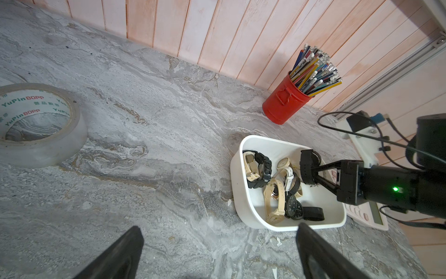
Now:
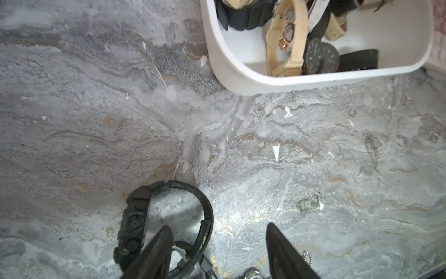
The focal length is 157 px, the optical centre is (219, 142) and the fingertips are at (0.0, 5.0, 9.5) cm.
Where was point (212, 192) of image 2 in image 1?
out of view
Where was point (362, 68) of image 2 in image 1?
[316, 218]
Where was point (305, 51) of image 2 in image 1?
[285, 206]
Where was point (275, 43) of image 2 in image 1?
[268, 196]
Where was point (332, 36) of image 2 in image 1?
[296, 195]
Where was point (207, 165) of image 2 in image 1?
out of view
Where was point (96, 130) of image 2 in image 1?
[162, 245]
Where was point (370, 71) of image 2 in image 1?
[321, 225]
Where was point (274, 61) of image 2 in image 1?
[268, 206]
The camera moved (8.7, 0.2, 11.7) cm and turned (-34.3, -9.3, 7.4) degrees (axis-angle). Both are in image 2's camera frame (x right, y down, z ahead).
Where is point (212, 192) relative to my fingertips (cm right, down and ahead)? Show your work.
Match in image 1: out of view, so can't triangulate
Depth ≈ 17.1 cm
Right of the camera ≈ -0.7 cm
Down from the camera ≈ 5.1 cm
From the fingertips = (right, down, depth) - fingertips = (-0.7, 5.1, 17.1) - (0.0, 5.0, 9.5) = (-0.7, 0.1, 7.6) cm
Between the fingers? no
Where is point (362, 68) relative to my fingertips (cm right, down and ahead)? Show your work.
Match in image 1: (316, 218)
Lens distortion: small, but non-square pixels can throw off triangulation
Depth ≈ 18.6 cm
Right of the camera ≈ 17.0 cm
Down from the camera ≈ -8.3 cm
From the fingertips = (right, down, depth) - fingertips = (17.0, -8.3, 18.6) - (0.0, 5.0, 9.5) = (17.0, -13.3, 9.1) cm
Between the fingers? no
